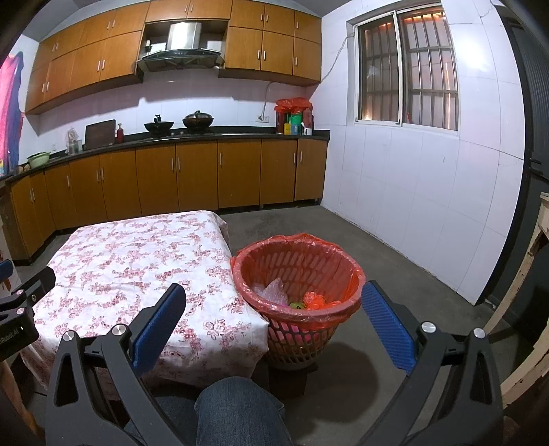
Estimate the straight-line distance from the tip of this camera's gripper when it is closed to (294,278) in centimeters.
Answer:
47.1

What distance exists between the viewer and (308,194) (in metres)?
2.305

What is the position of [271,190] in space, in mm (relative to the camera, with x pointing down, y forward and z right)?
(-326, 2120, -24)

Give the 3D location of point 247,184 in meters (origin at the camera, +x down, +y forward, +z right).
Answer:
(-0.366, 1.997, -0.256)

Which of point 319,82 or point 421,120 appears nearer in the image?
point 421,120

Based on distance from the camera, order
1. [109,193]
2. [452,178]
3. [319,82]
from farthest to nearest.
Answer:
[319,82] > [109,193] > [452,178]

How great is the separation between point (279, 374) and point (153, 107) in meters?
2.520

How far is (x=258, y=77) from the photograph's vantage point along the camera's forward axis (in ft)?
6.508

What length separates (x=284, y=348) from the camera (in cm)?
39.4

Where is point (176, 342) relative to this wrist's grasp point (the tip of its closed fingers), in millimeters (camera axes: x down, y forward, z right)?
(139, 121, -143)

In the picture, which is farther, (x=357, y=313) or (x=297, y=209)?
(x=297, y=209)

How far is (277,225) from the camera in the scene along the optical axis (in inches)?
73.34

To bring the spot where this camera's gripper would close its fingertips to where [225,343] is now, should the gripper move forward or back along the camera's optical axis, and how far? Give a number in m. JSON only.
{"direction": "forward", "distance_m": 0.142}

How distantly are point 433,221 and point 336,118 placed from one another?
140.3 centimetres

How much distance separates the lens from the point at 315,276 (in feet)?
1.853

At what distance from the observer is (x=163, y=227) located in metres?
0.594

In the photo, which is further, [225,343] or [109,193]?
[109,193]

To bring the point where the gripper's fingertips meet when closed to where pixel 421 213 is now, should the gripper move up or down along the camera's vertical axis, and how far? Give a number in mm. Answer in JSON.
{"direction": "up", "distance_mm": 106}

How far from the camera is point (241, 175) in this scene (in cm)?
194.4

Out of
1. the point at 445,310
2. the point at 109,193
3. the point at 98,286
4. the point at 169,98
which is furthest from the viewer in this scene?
the point at 169,98

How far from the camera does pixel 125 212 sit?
5.298 ft

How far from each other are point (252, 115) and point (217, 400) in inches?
100.39

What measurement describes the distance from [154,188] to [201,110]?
3.417 ft

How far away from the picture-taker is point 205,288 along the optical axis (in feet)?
1.204

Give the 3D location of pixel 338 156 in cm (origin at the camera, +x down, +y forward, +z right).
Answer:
(-67.6, 202.8, 65.7)

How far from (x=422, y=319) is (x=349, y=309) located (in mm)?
886

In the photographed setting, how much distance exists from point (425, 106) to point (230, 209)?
6.777ft
